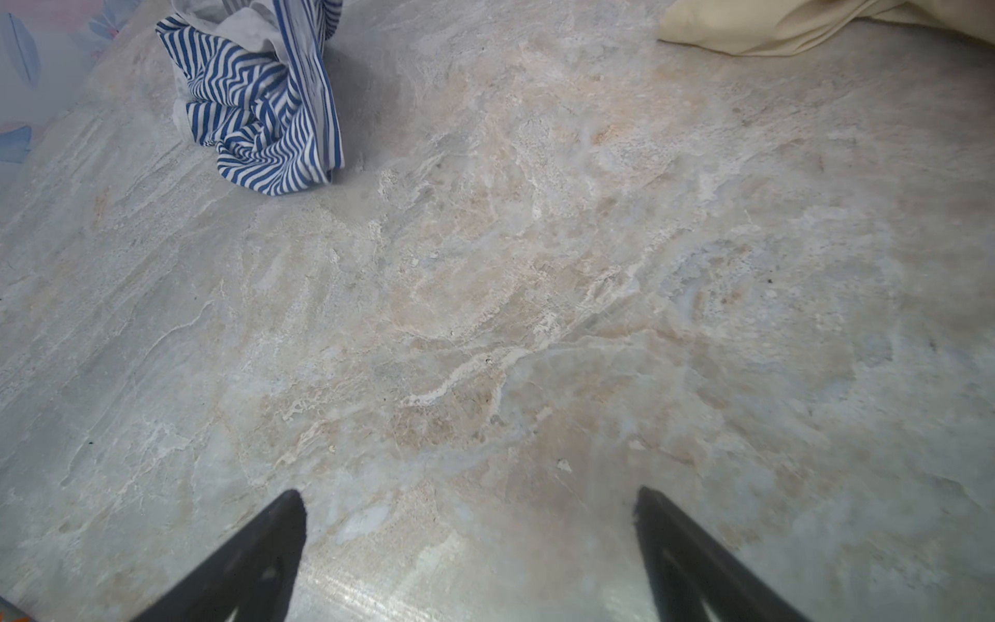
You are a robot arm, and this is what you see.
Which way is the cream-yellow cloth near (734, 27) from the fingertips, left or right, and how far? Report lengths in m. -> 0.193 m right
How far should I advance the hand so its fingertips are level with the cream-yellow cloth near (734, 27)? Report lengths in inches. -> 9.9 in
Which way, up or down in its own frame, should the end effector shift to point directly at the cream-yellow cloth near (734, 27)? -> up
